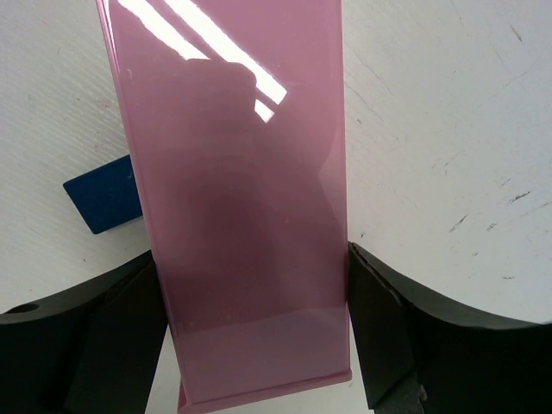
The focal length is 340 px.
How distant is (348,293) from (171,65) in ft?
0.346

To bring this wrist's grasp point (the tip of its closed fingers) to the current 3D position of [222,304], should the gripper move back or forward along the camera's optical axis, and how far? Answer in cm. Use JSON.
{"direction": "back", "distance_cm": 2.5}

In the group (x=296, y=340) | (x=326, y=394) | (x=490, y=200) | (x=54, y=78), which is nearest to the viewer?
(x=296, y=340)

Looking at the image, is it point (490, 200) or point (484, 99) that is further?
point (490, 200)

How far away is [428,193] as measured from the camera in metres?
0.207

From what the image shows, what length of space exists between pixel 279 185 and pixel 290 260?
2.8 cm

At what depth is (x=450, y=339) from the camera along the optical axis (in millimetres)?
60

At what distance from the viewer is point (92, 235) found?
0.185m

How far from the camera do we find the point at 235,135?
10.7 cm

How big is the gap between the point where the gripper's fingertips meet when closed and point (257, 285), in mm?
28

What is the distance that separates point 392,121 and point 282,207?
4.23 inches

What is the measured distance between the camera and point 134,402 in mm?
103

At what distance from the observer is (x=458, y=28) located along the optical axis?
0.581ft

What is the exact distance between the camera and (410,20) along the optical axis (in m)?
0.173

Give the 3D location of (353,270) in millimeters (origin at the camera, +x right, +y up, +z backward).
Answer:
(30, -22, -130)

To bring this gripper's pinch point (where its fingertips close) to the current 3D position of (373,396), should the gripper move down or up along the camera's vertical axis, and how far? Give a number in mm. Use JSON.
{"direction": "down", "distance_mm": 42}

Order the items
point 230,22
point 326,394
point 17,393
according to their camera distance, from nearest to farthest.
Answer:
point 17,393 → point 230,22 → point 326,394

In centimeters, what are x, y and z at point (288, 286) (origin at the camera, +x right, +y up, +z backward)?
(0.5, -2.8, -12.6)

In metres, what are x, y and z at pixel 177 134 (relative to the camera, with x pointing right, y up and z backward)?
(-0.031, 0.024, -0.104)

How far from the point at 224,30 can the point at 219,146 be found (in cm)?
3.4

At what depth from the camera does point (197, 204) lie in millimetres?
112

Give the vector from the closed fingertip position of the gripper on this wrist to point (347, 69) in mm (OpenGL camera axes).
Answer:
(43, 91, -27)

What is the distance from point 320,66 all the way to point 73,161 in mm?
136

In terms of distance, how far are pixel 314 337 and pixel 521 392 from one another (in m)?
0.092

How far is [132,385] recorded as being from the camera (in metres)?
0.101

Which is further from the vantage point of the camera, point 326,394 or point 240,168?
point 326,394

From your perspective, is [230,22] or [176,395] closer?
[230,22]
